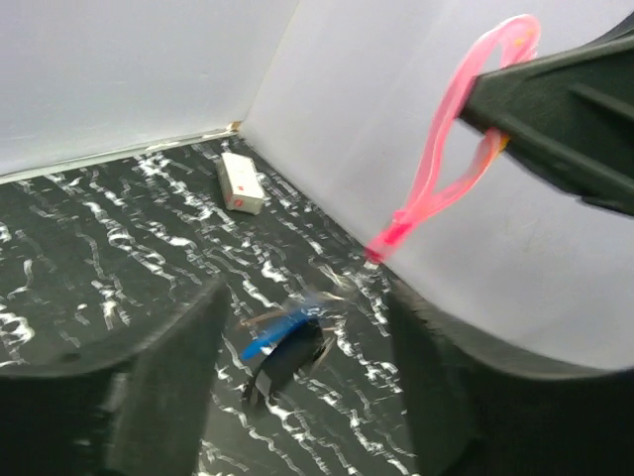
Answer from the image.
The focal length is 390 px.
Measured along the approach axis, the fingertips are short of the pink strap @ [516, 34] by 6.0 centimeters.
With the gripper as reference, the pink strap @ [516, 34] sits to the right.
